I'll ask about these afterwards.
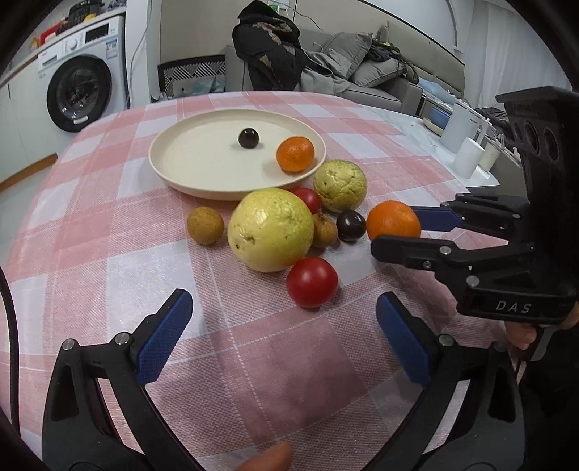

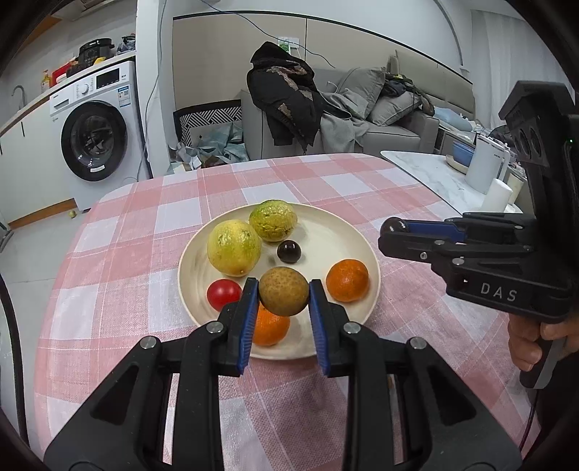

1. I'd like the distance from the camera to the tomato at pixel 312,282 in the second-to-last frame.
0.122 metres.
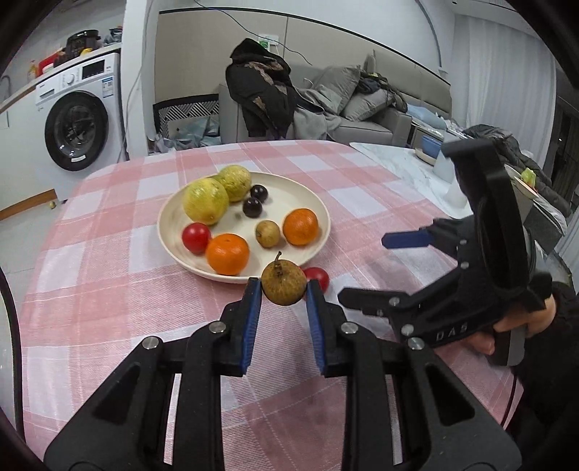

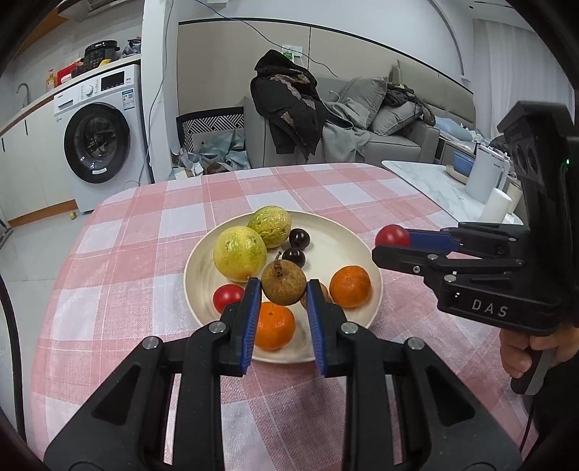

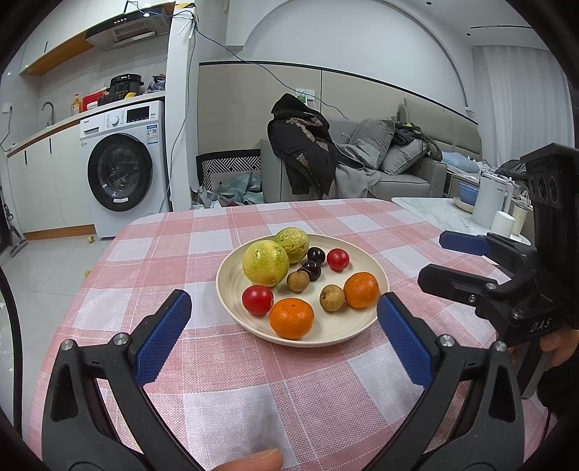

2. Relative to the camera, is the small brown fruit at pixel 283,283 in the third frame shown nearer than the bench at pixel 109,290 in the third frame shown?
Yep.
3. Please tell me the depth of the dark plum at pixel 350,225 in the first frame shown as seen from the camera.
0.168 metres.
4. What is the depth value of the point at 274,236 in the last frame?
0.324 metres.
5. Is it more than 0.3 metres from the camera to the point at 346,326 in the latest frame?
Nope.
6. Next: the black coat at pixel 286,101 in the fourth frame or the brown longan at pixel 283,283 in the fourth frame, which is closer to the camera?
The brown longan.
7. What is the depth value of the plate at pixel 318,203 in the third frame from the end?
0.275 metres.
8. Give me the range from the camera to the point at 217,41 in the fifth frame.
1.290 metres.
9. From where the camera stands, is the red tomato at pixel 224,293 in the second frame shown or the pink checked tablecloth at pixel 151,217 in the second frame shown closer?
The red tomato.
